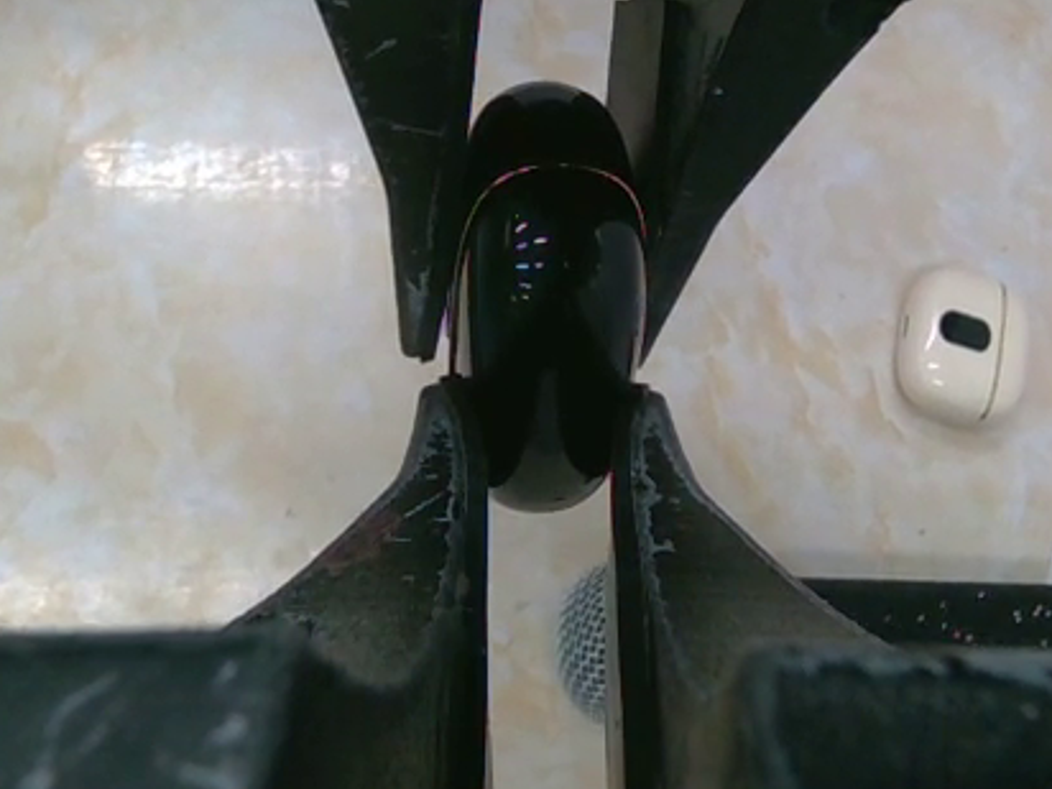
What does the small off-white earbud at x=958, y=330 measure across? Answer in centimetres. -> Maybe 4.4 centimetres.
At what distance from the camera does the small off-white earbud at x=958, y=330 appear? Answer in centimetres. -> It's 38.1 centimetres away.
